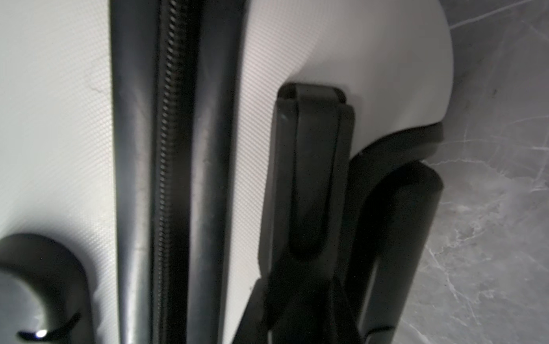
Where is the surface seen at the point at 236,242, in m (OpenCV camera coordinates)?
(-0.013, 0.023, 0.100)

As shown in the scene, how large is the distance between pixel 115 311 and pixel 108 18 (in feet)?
0.312

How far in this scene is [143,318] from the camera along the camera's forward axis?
0.102 meters

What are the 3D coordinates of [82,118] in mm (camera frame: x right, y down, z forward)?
(-60, -16, 85)

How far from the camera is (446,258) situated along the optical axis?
0.256 meters

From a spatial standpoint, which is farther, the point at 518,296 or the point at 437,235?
the point at 437,235

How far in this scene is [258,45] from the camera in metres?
0.079

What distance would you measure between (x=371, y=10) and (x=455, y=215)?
0.226 metres

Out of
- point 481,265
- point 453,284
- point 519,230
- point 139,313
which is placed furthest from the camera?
point 453,284

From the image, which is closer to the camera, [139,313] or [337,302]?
[337,302]

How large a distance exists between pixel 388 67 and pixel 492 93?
169mm

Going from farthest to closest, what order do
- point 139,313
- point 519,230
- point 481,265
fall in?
point 481,265, point 519,230, point 139,313

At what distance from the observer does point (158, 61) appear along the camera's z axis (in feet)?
0.246

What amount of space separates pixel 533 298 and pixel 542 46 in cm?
17.0

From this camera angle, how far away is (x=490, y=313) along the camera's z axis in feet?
0.743

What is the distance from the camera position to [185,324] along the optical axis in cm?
10.9

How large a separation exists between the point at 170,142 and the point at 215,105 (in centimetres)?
1.8

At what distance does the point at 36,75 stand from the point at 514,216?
11.16 inches

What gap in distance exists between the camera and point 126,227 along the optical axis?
0.297 feet

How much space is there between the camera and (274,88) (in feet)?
0.268

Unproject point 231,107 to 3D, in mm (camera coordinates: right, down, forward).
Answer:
(-13, -20, 83)

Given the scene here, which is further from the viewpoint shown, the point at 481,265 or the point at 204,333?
the point at 481,265

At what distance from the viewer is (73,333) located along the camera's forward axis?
0.102 metres
